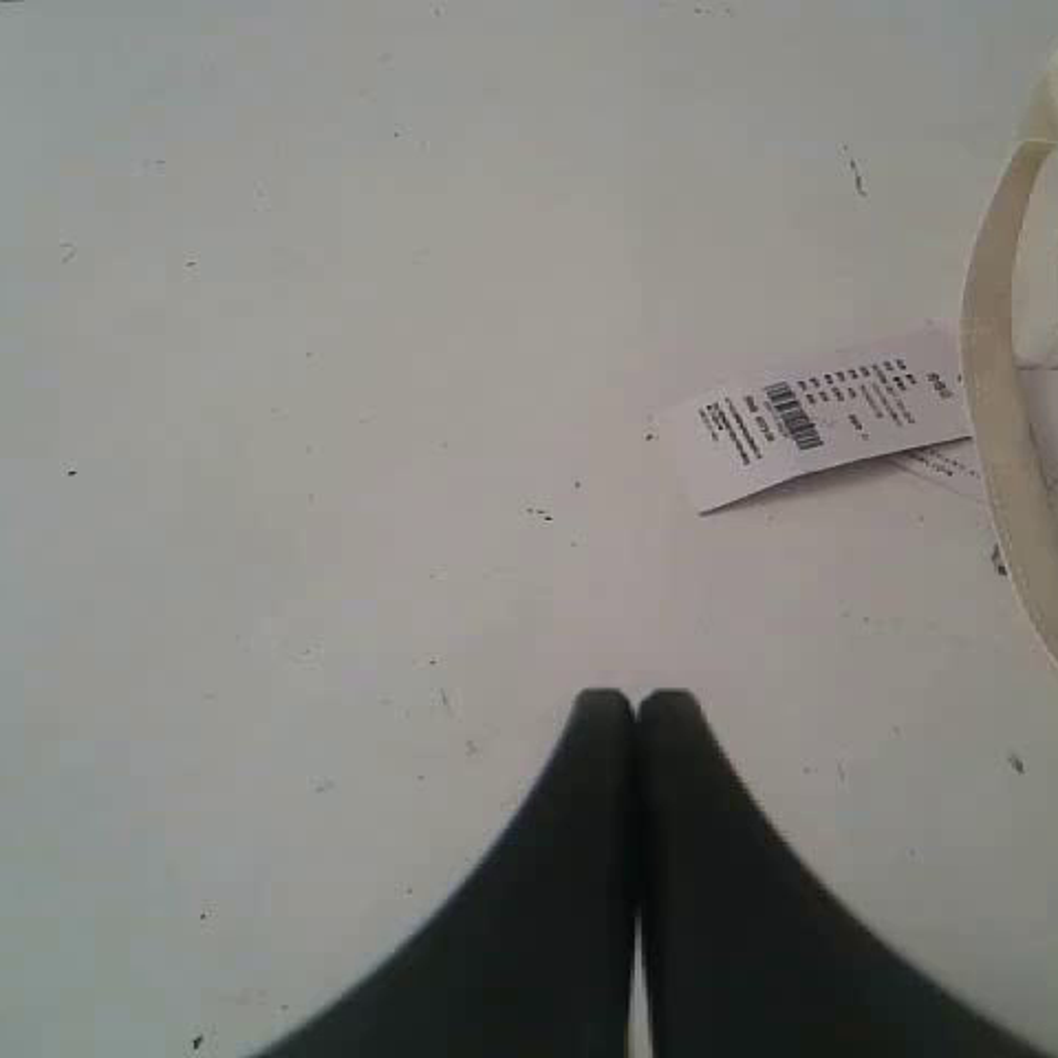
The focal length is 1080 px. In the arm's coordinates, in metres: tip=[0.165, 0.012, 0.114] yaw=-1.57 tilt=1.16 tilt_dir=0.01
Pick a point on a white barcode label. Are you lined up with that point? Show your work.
White barcode label: pixel (880, 397)
Where the gripper would land, going straight down: below the picture
Error right in the picture ≈ 0.082 m
Error up in the picture ≈ 0.212 m
Picture right, in the arm's axes = (cos(yaw), sin(yaw)) = (cos(-1.57), sin(-1.57)) = (0.001, -1.000)
Picture up, in the arm's axes = (-sin(yaw), cos(yaw)) = (1.000, 0.001)
Move = error right * picture right + error up * picture up = 0.082 * (0.001, -1.000) + 0.212 * (1.000, 0.001) = (0.212, -0.082) m
New position = tip + move = (0.165, 0.012) + (0.212, -0.082) = (0.377, -0.070) m
Distance to move = sqrt(0.212^2 + (-0.082)^2) = 0.227 m
Lined up (within 0.02 m)? 0.227 >= 0.02, so no
